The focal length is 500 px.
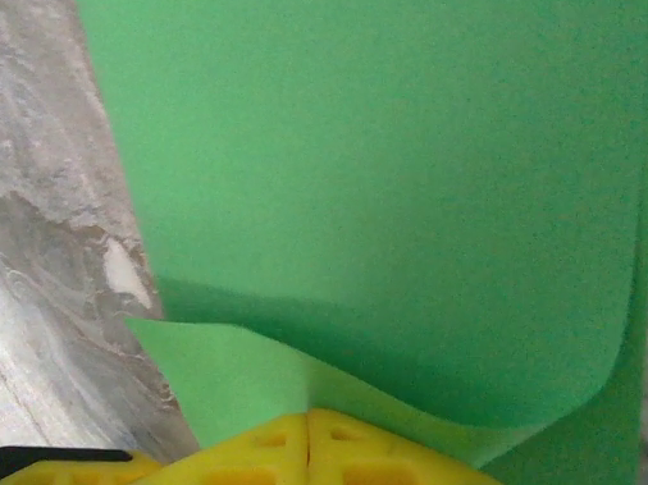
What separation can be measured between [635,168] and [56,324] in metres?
0.188

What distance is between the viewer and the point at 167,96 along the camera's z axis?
9.8 centimetres

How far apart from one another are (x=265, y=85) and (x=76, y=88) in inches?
2.52

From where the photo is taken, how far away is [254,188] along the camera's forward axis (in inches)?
3.58

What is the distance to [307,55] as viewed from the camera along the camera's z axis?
0.245 feet

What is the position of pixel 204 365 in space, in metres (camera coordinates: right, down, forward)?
(-0.028, 0.029, 0.117)

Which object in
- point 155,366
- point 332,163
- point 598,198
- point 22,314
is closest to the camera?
point 598,198

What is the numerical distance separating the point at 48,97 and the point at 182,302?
6.6 centimetres

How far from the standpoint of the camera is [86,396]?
0.185 meters

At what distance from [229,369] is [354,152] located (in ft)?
0.195

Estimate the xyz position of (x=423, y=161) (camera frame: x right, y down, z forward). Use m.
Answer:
(0.013, -0.011, 0.068)

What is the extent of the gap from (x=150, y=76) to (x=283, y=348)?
0.060 m

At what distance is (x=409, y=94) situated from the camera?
6.7 centimetres

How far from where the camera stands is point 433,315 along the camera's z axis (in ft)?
0.249

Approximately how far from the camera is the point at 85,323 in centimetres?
16.3

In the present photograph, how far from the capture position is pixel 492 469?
7.8cm

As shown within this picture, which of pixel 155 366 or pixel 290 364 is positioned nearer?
pixel 290 364

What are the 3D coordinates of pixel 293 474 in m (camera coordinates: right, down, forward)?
(-0.004, 0.031, 0.067)

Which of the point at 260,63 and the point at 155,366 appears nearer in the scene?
the point at 260,63

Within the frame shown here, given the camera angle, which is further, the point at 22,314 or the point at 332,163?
the point at 22,314

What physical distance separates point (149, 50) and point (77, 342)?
4.67 inches

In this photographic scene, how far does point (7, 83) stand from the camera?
14.3 cm

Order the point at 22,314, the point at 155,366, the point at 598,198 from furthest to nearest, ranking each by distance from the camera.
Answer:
the point at 22,314, the point at 155,366, the point at 598,198
